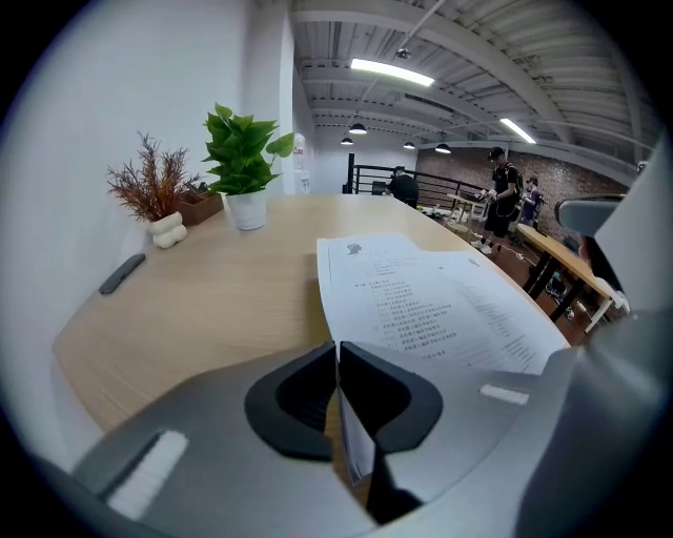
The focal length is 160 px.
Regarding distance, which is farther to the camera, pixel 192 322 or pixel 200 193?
pixel 200 193

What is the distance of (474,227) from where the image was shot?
3002 mm

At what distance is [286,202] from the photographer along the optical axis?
65.0cm

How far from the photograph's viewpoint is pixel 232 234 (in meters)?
0.365

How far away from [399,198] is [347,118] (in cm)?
427.4

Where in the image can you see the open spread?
(430, 299)

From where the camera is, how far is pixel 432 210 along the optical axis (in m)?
3.387

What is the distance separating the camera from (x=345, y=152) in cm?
498.0

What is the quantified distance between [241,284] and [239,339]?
96 millimetres

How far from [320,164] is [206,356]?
244.81 inches

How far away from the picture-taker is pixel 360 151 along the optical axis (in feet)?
16.390

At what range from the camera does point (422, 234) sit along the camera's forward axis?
38.5cm

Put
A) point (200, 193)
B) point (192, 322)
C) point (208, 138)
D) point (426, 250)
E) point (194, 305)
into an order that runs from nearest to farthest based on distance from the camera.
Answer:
1. point (192, 322)
2. point (194, 305)
3. point (426, 250)
4. point (200, 193)
5. point (208, 138)

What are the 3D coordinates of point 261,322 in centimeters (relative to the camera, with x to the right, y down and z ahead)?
(-8.2, 6.5, 16.3)

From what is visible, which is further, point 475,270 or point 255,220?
point 255,220

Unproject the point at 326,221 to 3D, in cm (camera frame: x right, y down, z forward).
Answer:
(-2.2, -12.5, 44.2)

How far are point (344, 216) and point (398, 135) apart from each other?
6778 millimetres

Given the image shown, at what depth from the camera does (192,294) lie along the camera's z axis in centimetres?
18.9
